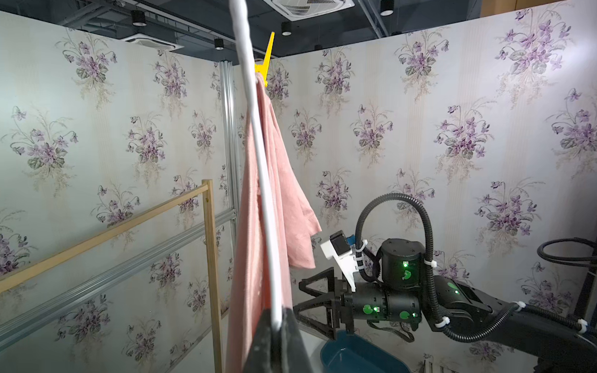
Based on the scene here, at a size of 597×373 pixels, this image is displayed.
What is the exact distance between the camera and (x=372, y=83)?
734mm

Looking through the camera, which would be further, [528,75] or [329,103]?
[329,103]

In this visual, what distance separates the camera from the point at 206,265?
0.934 m

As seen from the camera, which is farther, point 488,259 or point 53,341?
point 488,259

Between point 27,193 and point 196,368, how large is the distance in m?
0.669

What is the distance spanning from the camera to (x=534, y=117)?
0.607m

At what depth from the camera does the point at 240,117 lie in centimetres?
94.4

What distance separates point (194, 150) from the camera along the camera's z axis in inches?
32.68

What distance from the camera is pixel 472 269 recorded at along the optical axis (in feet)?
2.398

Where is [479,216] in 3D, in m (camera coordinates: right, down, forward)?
(0.480, 0.075, 0.698)

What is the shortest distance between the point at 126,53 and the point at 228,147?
0.433m

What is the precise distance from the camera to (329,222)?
887mm

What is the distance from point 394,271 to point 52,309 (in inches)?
26.79

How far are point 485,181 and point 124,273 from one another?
966 mm

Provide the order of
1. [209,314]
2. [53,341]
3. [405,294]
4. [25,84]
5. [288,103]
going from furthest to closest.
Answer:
1. [209,314]
2. [288,103]
3. [53,341]
4. [25,84]
5. [405,294]

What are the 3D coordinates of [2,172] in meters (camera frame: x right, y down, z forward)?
(-0.574, -0.024, 0.424)

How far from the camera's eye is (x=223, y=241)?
1.005 metres

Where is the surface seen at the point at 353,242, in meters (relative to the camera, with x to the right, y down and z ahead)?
(0.094, 0.092, 0.444)

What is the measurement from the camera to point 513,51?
595 mm

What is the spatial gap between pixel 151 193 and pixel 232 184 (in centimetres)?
33.4

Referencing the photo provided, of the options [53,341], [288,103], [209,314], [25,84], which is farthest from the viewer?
[209,314]

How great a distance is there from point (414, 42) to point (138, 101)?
0.768m

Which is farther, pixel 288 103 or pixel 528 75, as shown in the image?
pixel 288 103
